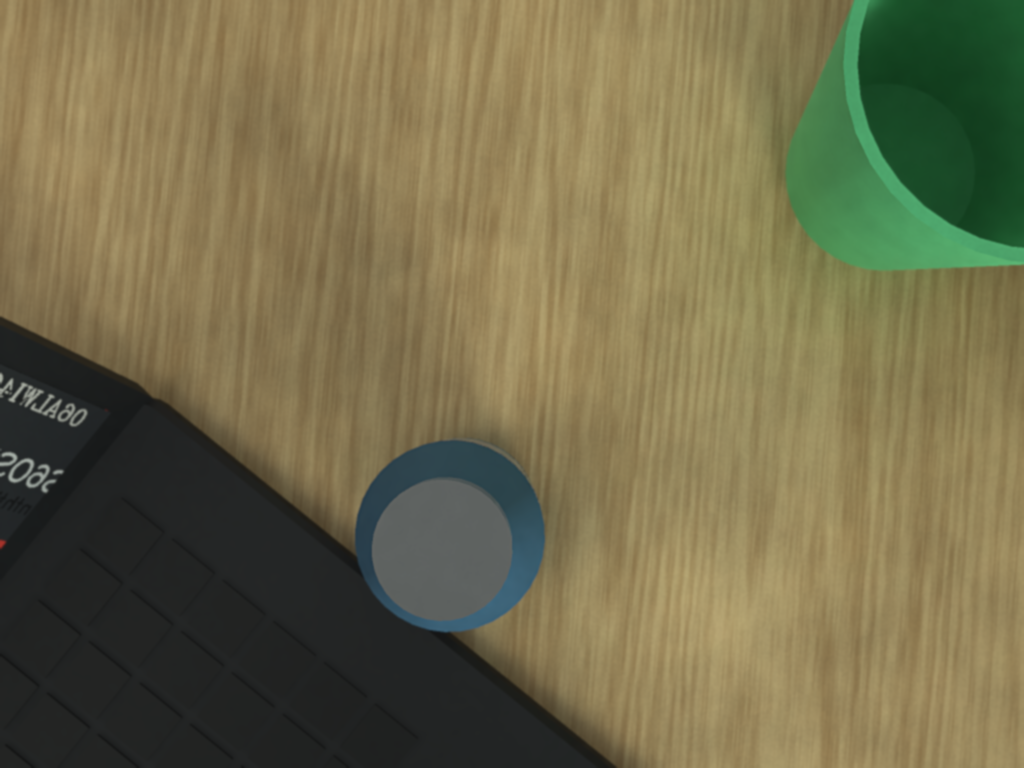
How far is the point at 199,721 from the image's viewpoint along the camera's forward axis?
343 mm

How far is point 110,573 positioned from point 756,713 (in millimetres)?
195

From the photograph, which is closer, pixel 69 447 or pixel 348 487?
pixel 69 447

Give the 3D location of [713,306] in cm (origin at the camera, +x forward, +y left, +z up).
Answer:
(35.9, -6.1, 2.4)

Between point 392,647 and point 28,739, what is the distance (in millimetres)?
108

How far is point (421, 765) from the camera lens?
34.2 centimetres

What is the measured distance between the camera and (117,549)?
13.52 inches

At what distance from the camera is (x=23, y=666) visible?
0.34m

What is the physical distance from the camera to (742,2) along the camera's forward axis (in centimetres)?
36.2

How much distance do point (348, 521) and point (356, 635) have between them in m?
0.03

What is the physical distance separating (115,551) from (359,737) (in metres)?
0.09

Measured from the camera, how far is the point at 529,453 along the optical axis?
1.173ft

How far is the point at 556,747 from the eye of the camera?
1.124ft

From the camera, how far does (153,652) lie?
34.3 centimetres

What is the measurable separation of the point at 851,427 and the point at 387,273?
0.15 m

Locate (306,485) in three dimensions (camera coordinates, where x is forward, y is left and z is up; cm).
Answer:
(35.7, 6.2, -3.1)

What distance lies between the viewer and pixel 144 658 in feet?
1.12

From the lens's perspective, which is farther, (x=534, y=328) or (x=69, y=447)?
(x=534, y=328)

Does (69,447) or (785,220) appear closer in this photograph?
(69,447)

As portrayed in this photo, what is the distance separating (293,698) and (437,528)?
119 millimetres

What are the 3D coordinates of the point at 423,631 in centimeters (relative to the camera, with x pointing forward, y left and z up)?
(34.4, 2.6, -7.2)
